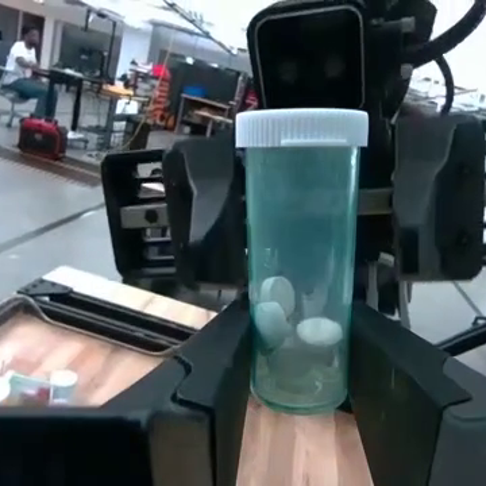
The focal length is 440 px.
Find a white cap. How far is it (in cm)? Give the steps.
Location: (303, 127)
Edge pixels: (235, 128), (367, 127)
Size in pixels = sqrt((367 - 235)^2 + (128 - 127)^2) = 132 px
Real size ≈ 2.7 cm
Distance from the camera = focal length * real size / size in pixels = 440 * 2.7 / 132 = 9.0 cm
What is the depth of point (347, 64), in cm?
17.9
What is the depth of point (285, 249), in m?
0.093
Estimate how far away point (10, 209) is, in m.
3.386
